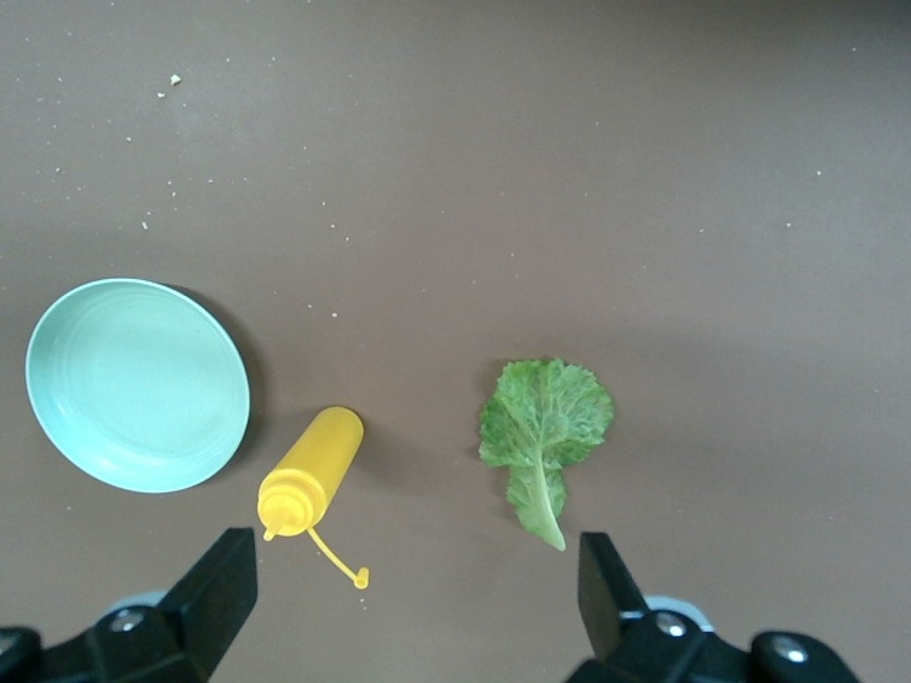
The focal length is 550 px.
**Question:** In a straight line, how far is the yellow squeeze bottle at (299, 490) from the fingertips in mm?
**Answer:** around 213 millimeters

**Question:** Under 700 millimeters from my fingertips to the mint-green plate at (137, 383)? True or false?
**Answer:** true

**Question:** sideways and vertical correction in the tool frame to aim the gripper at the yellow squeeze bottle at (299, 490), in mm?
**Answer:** left 90 millimeters, down 56 millimeters

